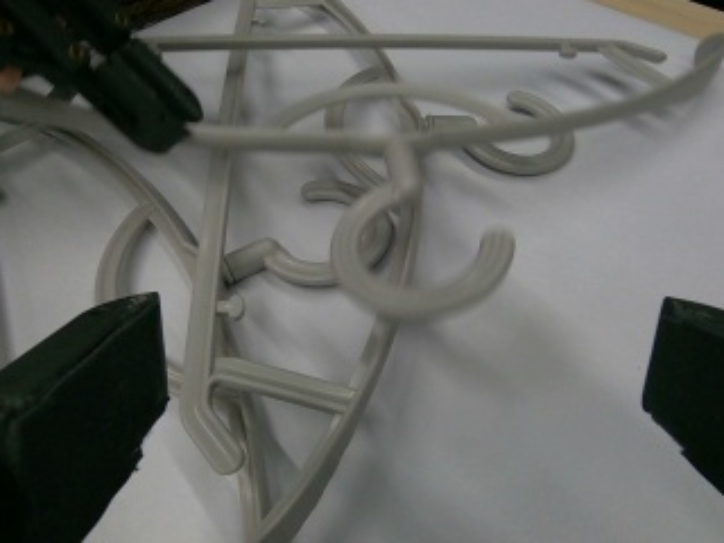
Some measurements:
Between the point at (114, 161) and the point at (652, 250), the one closer to the camera is the point at (652, 250).
The estimated depth of the point at (191, 139) from the camera is 22 cm.
The distance from the point at (114, 161) to the point at (535, 469) is 25 cm.
Judging by eye, the point at (369, 476) is 17 cm from the camera.
From where the picture was taken, the point at (634, 351) is about 20 cm away.
From the lens, the point at (535, 469) is about 17 cm away.
The point at (530, 308) appears at a camera distance of 21 cm.
